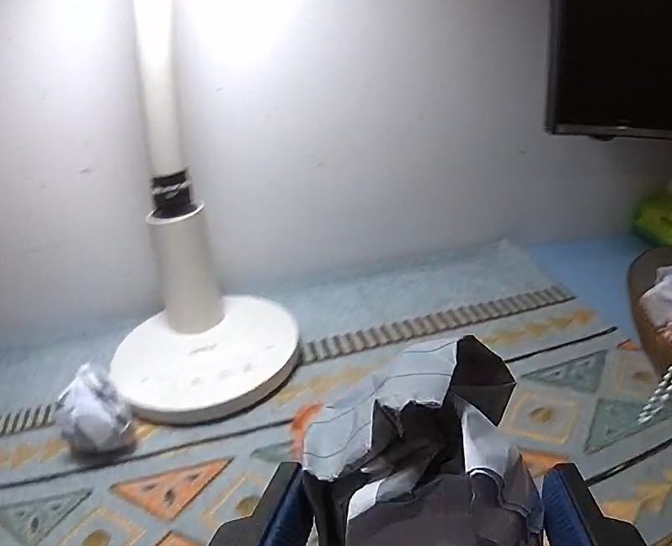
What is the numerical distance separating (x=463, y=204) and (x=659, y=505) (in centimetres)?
35.7

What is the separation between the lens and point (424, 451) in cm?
9.8

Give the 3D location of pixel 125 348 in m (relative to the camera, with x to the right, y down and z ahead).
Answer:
(-0.176, 0.057, 0.402)

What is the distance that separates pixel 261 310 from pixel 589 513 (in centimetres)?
37.8

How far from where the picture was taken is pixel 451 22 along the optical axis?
44.0 cm

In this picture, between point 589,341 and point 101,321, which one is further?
point 101,321

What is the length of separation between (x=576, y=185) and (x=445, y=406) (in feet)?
1.728

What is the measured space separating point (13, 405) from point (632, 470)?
47.2cm

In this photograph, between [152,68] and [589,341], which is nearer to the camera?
[152,68]

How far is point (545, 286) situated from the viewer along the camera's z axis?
0.476 m

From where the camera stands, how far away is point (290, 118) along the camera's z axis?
0.445 meters

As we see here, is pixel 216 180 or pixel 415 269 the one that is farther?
pixel 415 269

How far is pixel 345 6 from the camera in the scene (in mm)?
413

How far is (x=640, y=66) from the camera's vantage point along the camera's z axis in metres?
0.384

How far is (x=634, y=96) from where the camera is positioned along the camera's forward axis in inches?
15.52

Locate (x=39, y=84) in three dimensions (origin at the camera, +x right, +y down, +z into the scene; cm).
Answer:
(-25.9, -16.6, 37.3)

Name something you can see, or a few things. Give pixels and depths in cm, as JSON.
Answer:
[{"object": "woven mat", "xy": [34, 520], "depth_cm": 26.4}, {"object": "smooth white desk lamp", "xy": [178, 250], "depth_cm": 38.6}, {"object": "small crumpled paper ball", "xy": [95, 420], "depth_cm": 30.0}]

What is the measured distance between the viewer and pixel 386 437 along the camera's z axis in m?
0.102
